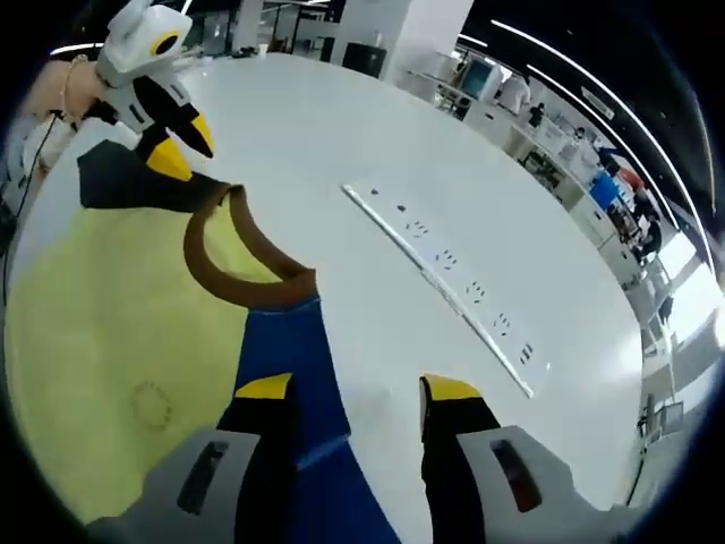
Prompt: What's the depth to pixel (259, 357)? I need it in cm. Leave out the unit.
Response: 12.9

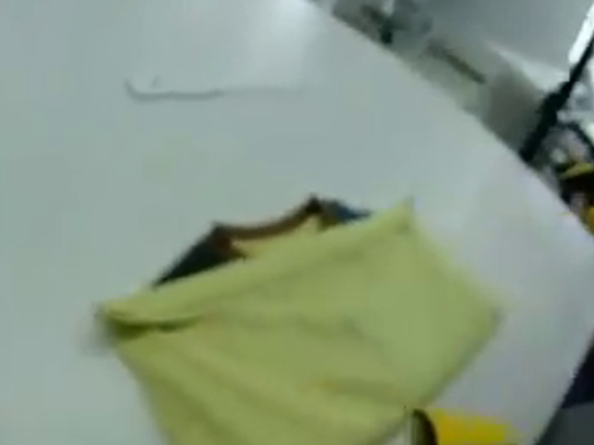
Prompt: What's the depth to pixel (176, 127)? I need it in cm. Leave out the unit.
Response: 48.1

